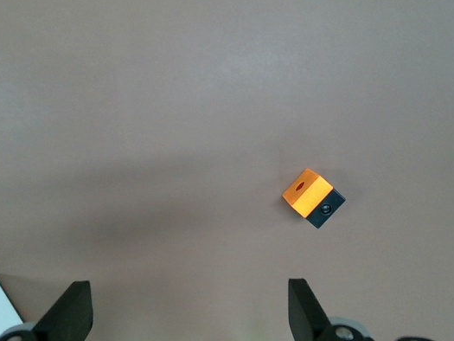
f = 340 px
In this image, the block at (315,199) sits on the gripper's right.
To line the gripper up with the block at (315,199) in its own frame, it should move 18.8 cm to the right and 4.9 cm down.
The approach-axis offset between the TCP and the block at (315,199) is 39.5 cm.
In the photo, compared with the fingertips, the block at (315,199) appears higher.
